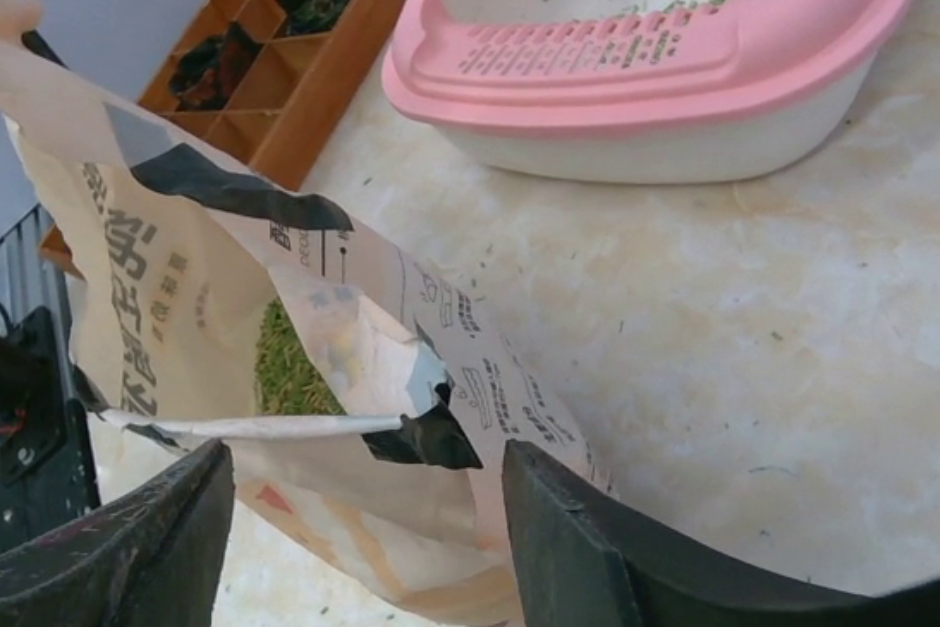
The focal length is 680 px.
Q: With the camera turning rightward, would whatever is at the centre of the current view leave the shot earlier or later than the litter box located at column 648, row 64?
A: Earlier.
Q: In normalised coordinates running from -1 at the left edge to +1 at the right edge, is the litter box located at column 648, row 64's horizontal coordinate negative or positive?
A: Positive.
